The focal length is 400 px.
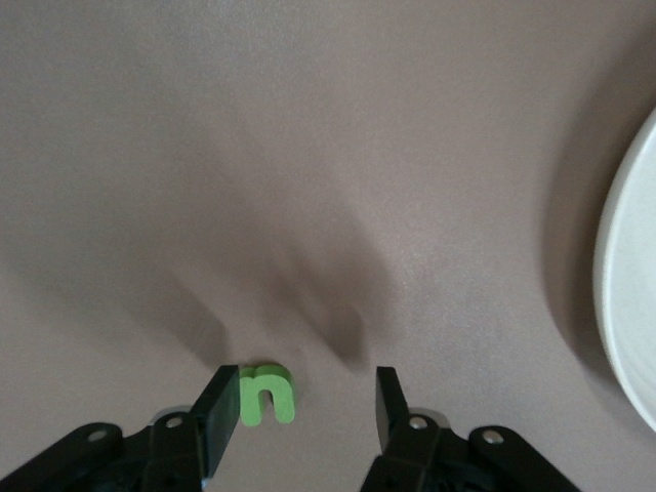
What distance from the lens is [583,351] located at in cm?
17.8

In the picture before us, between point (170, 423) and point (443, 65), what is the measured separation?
151 millimetres

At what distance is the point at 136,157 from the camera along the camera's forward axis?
0.488ft

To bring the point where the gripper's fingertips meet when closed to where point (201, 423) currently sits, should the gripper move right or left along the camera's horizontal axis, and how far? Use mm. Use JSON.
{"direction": "left", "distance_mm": 29}

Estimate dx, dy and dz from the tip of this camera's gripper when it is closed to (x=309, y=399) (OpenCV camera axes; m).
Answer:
(0.000, 0.004, 0.011)

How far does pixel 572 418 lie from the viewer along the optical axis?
7.32 inches

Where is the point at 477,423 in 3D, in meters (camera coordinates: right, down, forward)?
(0.068, 0.081, 0.184)

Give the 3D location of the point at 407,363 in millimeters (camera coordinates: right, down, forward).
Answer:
(33, 50, 174)

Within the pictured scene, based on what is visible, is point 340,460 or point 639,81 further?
point 340,460

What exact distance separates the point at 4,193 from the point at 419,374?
0.182 m

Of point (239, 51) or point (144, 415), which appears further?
point (144, 415)

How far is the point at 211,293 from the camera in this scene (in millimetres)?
162

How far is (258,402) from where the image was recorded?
0.547 ft

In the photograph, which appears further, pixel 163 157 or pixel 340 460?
pixel 340 460

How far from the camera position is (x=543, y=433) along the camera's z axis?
0.613ft

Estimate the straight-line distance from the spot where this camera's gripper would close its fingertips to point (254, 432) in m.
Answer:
0.034

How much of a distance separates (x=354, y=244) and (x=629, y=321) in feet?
0.386

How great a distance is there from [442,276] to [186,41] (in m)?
0.133

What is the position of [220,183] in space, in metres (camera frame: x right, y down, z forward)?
(-0.042, -0.026, 0.152)

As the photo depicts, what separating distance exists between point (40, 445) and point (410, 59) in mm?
223

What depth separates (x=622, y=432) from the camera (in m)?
0.189

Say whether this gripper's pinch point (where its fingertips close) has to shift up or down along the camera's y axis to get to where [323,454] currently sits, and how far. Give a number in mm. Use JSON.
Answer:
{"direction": "down", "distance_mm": 32}

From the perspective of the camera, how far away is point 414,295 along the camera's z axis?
0.548ft

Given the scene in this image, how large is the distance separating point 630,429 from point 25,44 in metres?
0.301

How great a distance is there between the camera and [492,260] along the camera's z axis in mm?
166
